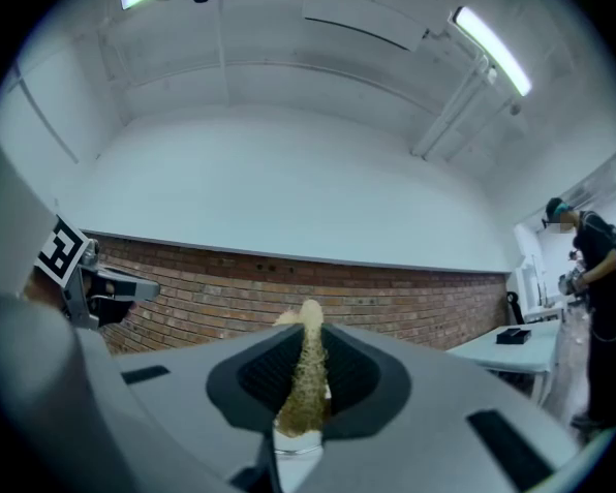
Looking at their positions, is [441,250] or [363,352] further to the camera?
[441,250]

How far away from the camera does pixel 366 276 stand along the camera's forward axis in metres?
0.99

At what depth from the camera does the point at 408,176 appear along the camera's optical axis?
125.4 cm

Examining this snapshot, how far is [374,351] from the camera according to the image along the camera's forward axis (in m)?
0.06

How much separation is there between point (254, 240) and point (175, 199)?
0.63 metres

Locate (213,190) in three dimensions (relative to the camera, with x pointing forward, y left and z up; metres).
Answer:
(0.885, 0.605, 0.354)

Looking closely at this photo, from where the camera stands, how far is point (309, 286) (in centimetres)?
91.8

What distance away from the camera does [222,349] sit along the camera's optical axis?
6.2 centimetres

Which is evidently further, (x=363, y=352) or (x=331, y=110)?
(x=331, y=110)

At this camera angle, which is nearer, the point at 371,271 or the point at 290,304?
the point at 290,304

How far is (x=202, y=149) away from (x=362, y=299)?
1617 millimetres

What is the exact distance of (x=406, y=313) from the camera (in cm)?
94.3

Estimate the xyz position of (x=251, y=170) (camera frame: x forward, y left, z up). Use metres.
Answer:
(0.978, 0.389, 0.522)

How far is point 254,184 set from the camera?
3.093 ft

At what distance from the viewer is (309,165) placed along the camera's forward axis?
106.9cm

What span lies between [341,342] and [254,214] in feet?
2.92

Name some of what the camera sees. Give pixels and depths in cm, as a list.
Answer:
- yellow sponge [309, 376]: 8.9 cm

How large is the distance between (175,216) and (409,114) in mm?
2413
